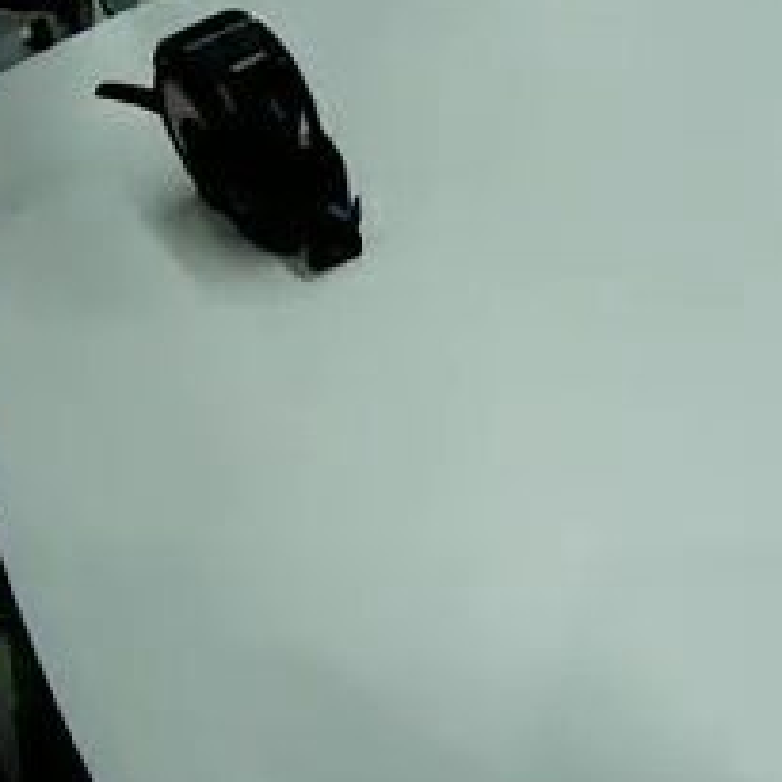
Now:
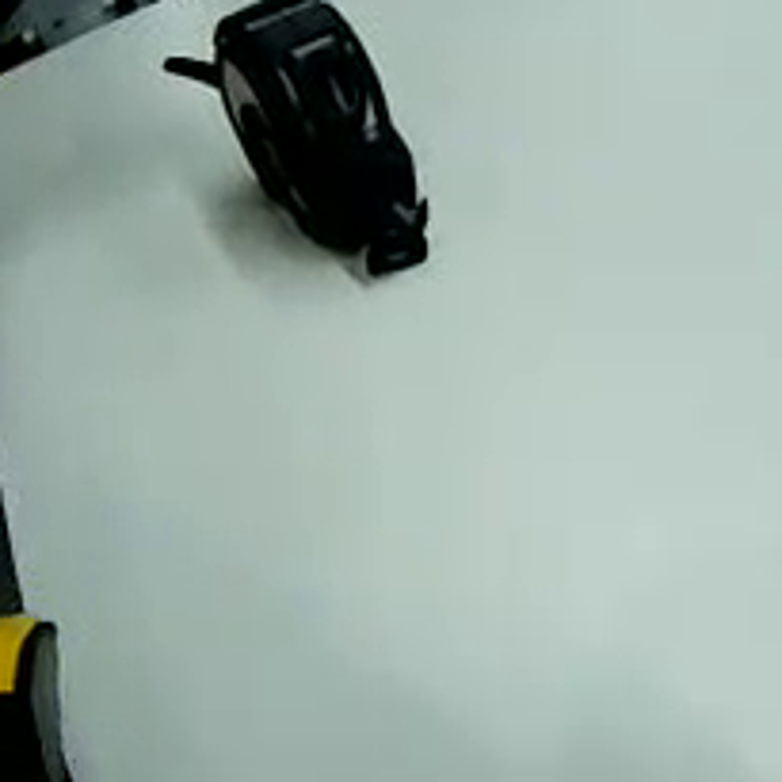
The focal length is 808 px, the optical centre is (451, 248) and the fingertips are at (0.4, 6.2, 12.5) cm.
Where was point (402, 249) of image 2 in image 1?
[339, 245]
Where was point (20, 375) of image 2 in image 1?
out of view
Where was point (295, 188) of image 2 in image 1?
[236, 196]
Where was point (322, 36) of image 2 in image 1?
[255, 52]
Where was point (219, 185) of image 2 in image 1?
[159, 197]
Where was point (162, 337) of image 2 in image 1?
[110, 346]
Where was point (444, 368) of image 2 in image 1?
[389, 366]
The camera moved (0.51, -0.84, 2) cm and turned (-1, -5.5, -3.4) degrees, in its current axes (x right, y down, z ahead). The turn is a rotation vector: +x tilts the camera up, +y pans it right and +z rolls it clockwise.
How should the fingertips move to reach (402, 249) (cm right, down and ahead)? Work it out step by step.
In image 1: (339, 245)
Lens distortion: small
Without the rotation = (339, 245) rotated by (1, 5.5, 3.4) degrees = (418, 227)
Disparity in y = 227 - 249 = -22 px
Pixels from centre = 227 - 248 = -21 px
Depth = (focal length * move down - pixels from centre * move ahead) / disparity = (808 * (-0.84) - (-21) * 2) / (-22) = (-678.72 - (-42)) / (-22) = -636.72 / (-22) = 28.9 cm
Right of the camera = (x - centre x) * depth / focal length = (402 - 451) * 28.9 / 808 = -1.8 cm
Down from the camera = (y - centre y) * depth / focal length = (249 - 248) * 28.9 / 808 = 0.0 cm
From the fingertips = (right, down, depth) - fingertips = (-1.8, 0.0, 28.9) - (0.4, 6.2, 12.5) = (-2.2, -6.2, 16.4) cm
Between the fingers? no
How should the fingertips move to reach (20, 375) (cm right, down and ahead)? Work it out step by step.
In image 1: out of view, so can't triangulate
Depth by eye ~ 27.1 cm
Right of the camera ~ -16.2 cm
Down from the camera ~ 4.8 cm
From the fingertips = (right, down, depth) - fingertips = (-16.2, 4.8, 27.1) - (0.4, 6.2, 12.5) = (-16.6, -1.4, 14.6) cm
Between the fingers? no
